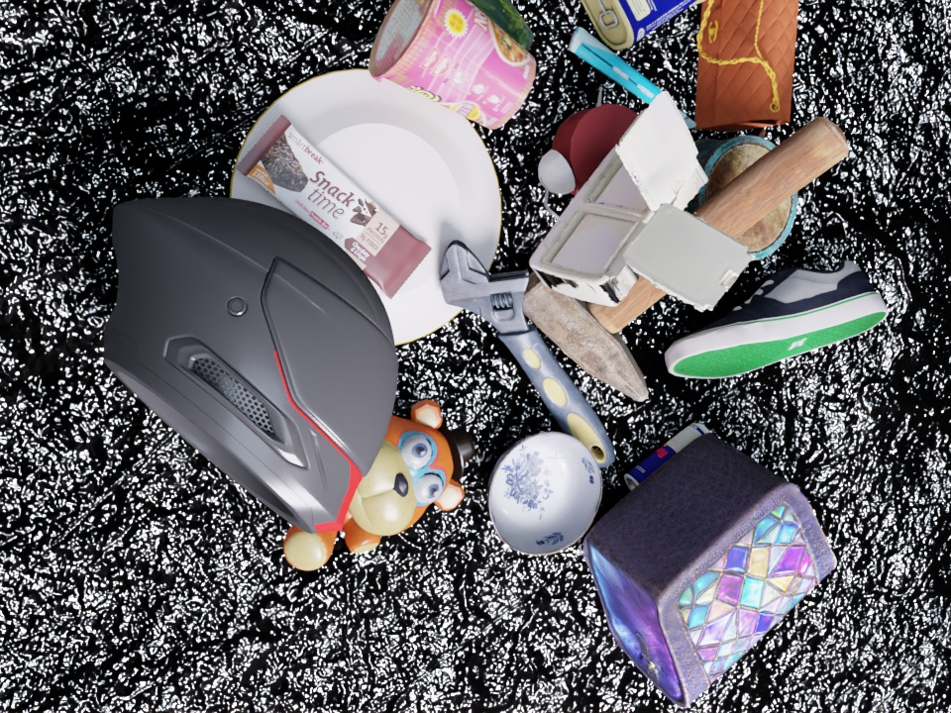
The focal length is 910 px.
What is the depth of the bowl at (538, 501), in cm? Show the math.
Opposite edges: (545, 432), (545, 555)
True size across the line of sight ≈ 11.4 cm
Size in pixels = 555 - 432 = 123 px
Depth = focal length × true size / size in pixels = 910 × 11.4 / 123 = 84.3 cm
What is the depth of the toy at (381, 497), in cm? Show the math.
Opposite edges: (440, 408), (294, 568)
True size across the line of sight ≈ 17.9 cm
Size in pixels = √((440 - 294)² + (568 - 408)²) = 217 px
Depth = focal length × true size / size in pixels = 910 × 17.9 / 217 = 75.1 cm
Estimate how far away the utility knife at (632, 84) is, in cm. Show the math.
Opposite edges: (572, 36), (695, 127)
True size across the line of sight ≈ 14.0 cm
Size in pixels = √((695 - 572)² + (127 - 36)²) = 153 px
Depth = focal length × true size / size in pixels = 910 × 14.0 / 153 = 83.3 cm
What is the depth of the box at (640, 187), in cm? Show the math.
Opposite edges: (680, 112), (547, 285)
True size across the line of sight ≈ 16.6 cm
Size in pixels = √((680 - 547)² + (285 - 112)²) = 218 px
Depth = focal length × true size / size in pixels = 910 × 16.6 / 218 = 69.3 cm
